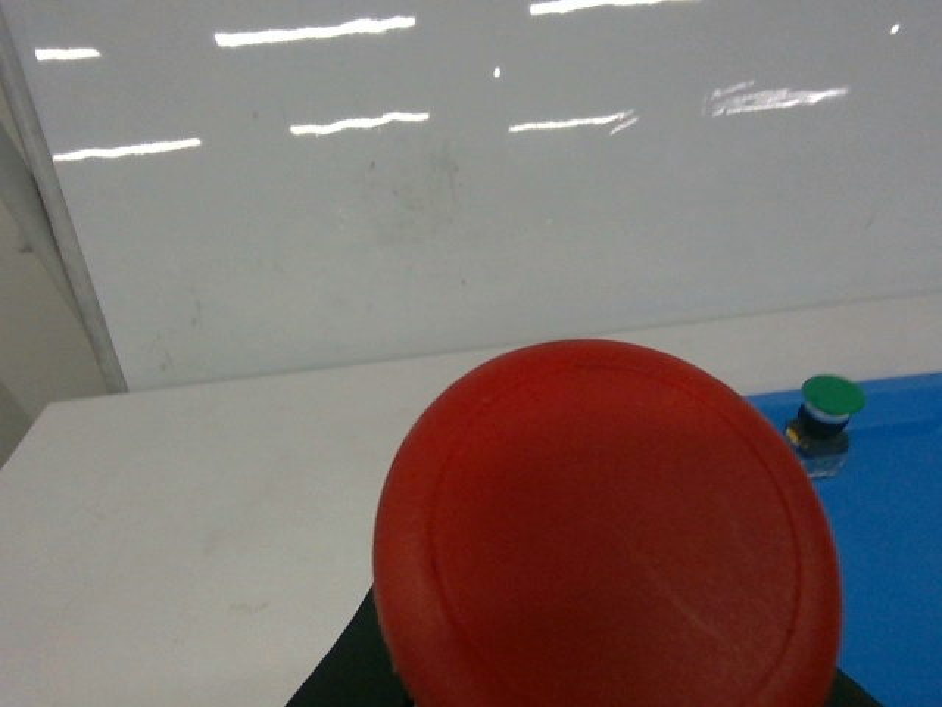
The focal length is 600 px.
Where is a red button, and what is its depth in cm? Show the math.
Pixel: (611, 532)
Edge pixels: (376, 523), (827, 523)
Apparent size = 827 - 376 = 451 px
True size ≈ 5.1 cm
Distance = focal length × true size / apparent size = 600 × 5.1 / 451 = 6.8 cm
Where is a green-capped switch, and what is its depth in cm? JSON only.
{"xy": [829, 404], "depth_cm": 39.7}
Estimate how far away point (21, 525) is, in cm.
46.9
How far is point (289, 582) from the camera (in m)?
0.414
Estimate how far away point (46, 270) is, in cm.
56.4
